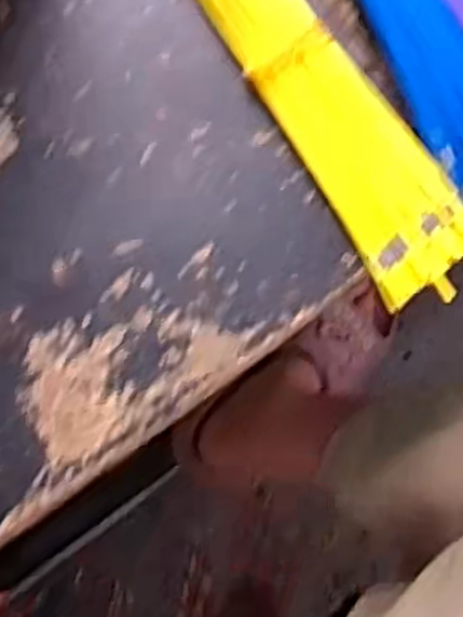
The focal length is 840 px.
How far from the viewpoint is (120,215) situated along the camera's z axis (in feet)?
1.412

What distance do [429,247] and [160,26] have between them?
19.0 cm

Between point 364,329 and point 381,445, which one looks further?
point 364,329

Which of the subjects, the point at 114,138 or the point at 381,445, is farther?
the point at 381,445

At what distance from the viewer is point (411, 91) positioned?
17.05 inches

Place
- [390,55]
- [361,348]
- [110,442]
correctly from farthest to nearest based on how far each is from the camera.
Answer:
[361,348], [390,55], [110,442]

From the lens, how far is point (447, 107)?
43.0 centimetres

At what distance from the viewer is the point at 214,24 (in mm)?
450

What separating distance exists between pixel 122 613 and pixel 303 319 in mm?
598

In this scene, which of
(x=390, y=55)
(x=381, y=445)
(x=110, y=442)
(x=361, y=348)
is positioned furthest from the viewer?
(x=361, y=348)

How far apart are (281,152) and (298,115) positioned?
0.072ft

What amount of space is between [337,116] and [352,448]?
27.6cm

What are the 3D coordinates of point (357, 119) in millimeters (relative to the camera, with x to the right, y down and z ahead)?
(66, -99, 430)

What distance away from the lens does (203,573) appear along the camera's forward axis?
0.918 metres

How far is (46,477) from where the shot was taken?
39.4 centimetres

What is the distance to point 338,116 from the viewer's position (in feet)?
1.415

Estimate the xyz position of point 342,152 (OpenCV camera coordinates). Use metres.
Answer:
(0.058, -0.081, 0.429)

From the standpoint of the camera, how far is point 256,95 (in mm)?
441

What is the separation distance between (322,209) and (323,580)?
23.71 inches

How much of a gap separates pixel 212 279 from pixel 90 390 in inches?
3.01

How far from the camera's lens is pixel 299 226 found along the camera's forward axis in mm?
424

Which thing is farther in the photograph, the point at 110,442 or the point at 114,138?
the point at 114,138

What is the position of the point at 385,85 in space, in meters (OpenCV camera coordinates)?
(0.083, -0.120, 0.440)
